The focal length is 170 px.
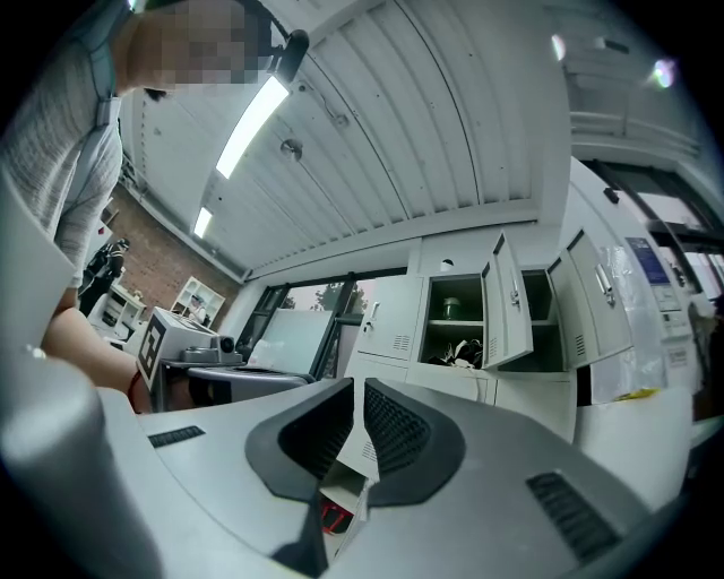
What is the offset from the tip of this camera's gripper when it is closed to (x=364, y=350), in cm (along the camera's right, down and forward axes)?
(3.7, 21.8, 64.9)

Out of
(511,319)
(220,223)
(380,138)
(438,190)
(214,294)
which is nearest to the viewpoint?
(511,319)

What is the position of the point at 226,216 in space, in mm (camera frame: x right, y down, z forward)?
(-2385, -1350, 2509)

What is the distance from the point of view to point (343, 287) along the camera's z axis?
2.360 m

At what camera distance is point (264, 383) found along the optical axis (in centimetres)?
10.7

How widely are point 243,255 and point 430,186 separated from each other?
4078mm

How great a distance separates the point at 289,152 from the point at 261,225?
5.964 feet

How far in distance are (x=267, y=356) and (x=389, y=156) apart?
2.202 m

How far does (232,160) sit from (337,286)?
2.102 meters

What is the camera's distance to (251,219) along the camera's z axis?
8.054 feet

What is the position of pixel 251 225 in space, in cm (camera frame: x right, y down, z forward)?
(-184.2, -113.0, 257.6)

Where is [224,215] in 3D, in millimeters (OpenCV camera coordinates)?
(-2433, -1375, 2495)

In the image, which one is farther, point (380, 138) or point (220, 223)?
point (220, 223)

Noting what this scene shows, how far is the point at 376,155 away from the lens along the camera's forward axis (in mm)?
1247

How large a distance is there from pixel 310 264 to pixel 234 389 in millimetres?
2697

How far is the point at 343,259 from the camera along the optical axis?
2.276m

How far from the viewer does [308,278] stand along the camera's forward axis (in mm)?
3142

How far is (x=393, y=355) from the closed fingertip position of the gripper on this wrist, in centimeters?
62.2

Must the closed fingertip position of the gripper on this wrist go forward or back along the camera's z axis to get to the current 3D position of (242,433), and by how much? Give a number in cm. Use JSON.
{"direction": "back", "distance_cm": 6.4}

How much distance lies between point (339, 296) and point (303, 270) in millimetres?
1053

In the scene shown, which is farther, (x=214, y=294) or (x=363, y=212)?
(x=214, y=294)

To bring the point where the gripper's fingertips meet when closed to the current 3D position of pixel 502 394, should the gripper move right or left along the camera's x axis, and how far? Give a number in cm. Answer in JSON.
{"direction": "right", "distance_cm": 45.1}

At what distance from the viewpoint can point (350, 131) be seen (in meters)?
1.112

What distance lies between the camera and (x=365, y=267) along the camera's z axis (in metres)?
2.254

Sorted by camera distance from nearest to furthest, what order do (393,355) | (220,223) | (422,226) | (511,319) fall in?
(511,319) < (393,355) < (422,226) < (220,223)

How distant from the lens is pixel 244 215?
7.840 ft
